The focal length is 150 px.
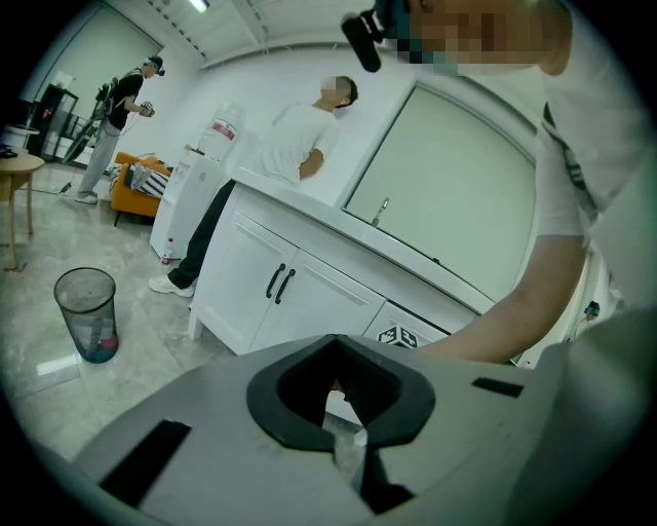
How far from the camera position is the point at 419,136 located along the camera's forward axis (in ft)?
3.090

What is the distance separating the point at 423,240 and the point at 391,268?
2.416 feet

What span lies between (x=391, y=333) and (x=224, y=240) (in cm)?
61.2

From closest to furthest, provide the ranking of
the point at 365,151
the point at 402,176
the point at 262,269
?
the point at 262,269
the point at 365,151
the point at 402,176

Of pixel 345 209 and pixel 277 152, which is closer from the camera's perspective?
pixel 277 152

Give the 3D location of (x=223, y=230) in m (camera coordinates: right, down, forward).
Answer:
(-0.393, -0.114, 0.499)

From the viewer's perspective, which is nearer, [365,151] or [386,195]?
[365,151]

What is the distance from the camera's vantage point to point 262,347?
485mm

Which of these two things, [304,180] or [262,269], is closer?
[262,269]

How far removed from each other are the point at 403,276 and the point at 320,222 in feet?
0.897

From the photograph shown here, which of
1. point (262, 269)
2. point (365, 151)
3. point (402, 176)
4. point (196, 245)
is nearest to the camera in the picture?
point (262, 269)

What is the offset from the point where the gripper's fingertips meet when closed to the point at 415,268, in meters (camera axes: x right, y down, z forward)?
(0.203, -0.036, 0.247)

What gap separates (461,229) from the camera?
35.35 inches

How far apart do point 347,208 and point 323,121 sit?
1.914ft

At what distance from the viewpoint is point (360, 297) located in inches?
16.72

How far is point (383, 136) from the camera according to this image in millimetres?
976

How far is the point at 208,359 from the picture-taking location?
0.538 metres

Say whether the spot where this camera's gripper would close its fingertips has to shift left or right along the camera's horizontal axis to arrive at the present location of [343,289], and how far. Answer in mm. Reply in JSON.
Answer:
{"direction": "right", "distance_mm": 29}

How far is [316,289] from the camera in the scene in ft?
1.461

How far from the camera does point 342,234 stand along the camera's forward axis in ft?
1.376

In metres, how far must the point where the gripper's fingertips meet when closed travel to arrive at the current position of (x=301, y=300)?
0.363

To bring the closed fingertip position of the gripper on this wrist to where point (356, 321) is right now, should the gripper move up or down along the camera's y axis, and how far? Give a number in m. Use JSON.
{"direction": "down", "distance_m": 0.119}

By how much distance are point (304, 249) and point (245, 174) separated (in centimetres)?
32.4

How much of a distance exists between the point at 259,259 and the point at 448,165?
141.2cm

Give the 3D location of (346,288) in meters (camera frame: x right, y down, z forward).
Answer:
(0.046, 0.075, 0.430)

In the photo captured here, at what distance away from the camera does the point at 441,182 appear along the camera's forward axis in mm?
920

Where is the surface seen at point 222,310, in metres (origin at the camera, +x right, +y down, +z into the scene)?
(-0.417, 0.191, 0.515)
